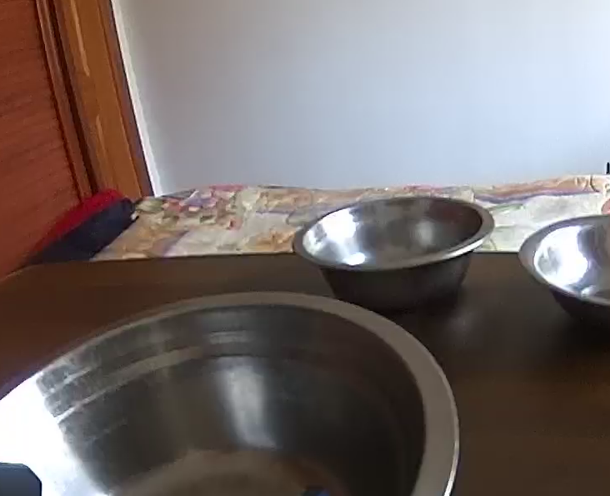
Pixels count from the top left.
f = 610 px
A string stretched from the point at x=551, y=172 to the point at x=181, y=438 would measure 2043mm.
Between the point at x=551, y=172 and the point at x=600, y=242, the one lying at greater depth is the point at x=551, y=172.
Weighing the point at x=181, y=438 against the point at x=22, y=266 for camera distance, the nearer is the point at x=181, y=438.
